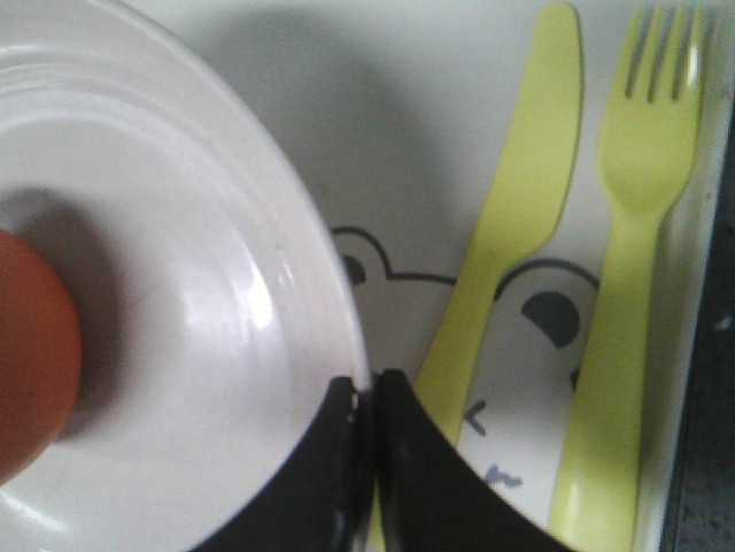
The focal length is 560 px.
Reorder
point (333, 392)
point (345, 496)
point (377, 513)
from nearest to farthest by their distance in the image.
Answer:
point (345, 496), point (333, 392), point (377, 513)

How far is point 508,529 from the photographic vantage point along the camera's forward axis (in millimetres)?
64

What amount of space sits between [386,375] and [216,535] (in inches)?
2.14

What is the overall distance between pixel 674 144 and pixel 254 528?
0.490 ft

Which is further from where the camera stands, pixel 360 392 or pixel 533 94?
pixel 533 94

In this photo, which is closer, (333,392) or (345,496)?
(345,496)

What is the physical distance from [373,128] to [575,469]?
0.12m

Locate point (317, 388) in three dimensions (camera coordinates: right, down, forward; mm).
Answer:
(-12, 31, 141)

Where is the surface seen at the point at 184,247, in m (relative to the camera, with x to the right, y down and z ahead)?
(-0.048, -0.004, 0.152)

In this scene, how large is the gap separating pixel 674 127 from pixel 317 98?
115 millimetres

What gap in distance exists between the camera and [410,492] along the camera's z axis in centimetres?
7.3

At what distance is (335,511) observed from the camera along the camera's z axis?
6.9cm

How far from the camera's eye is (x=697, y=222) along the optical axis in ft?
0.50

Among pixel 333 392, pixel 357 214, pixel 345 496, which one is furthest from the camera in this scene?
pixel 357 214

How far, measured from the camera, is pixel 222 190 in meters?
0.14

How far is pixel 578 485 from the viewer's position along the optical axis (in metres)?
0.16

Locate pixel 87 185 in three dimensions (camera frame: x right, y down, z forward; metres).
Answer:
(-0.075, -0.021, 0.155)

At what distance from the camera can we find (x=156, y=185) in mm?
150

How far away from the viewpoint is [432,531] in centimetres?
6.4

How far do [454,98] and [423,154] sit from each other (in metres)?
0.02

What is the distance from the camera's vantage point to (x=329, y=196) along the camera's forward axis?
20.1 cm

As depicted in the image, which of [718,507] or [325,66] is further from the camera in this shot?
[325,66]

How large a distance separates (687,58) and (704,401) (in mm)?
96
